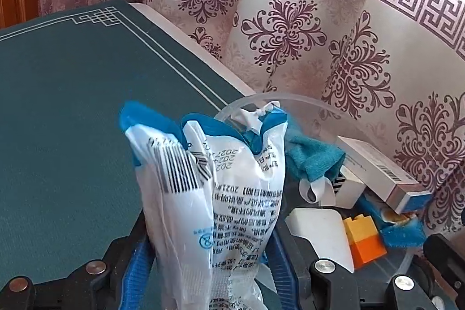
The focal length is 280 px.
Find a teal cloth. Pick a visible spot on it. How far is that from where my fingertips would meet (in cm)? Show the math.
Where the fingertips would meet: at (212, 213), depth ≈ 13.1 cm
Teal cloth: at (312, 159), depth ≈ 20.6 cm
Forward = object depth − fingertip depth = 20.6 − 13.1 = 7.5 cm
Right of the fingertips ≈ 7.8 cm
Down from the fingertips ≈ -2.1 cm
Total distance = √(forward² + right² + down²) = √(7.5² + 7.8² + (-2.1)²) = 11.0 cm
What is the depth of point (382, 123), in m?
0.280
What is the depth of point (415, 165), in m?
0.234
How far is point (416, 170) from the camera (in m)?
0.231
